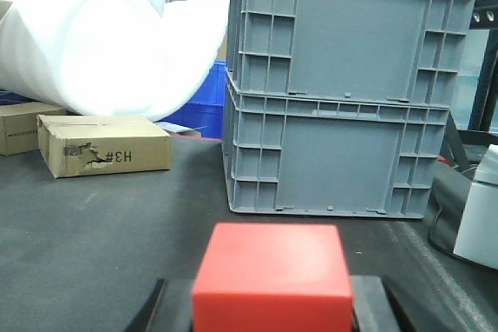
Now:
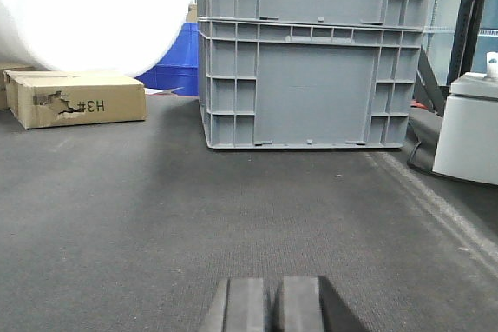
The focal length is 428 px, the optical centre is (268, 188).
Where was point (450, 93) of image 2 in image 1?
[474, 180]
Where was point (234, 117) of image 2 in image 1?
[257, 184]
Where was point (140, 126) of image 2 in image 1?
[164, 177]
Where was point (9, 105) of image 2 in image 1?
[39, 147]
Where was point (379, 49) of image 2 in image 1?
[404, 124]
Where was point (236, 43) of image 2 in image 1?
[264, 115]
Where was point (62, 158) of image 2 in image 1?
[88, 217]
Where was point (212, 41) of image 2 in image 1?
[241, 112]
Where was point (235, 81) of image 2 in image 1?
[260, 150]
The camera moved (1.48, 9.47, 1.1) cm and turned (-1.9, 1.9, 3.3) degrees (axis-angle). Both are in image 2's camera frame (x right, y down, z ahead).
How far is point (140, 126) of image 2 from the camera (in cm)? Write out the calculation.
Match in image 1: (164, 177)
Lens distortion: small
With the camera's turn undone = (164, 177) rotated by (1.9, -1.9, -3.3) degrees = (148, 169)
Parallax in y = 169 - 126 = 43 px
Pixels from centre = 169 - 188 = -19 px
Depth = (focal length * move down - pixels from centre * move ahead) / parallax = (428 * 9.47 - (-19) * 1.1) / 43 = (4053.16 - (-20.9)) / 43 = 4074.06 / 43 = 94.7 cm
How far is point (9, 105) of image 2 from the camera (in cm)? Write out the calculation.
Match in image 1: (39, 147)
Lens distortion: small
With the camera's turn undone = (39, 147) rotated by (1.9, -1.9, -3.3) degrees = (17, 146)
Parallax in y = 146 - 105 = 41 px
Pixels from centre = 146 - 188 = -42 px
Depth = (focal length * move down - pixels from centre * move ahead) / parallax = (428 * 9.47 - (-42) * 1.1) / 41 = (4053.16 - (-46.2)) / 41 = 4099.36 / 41 = 100.0 cm
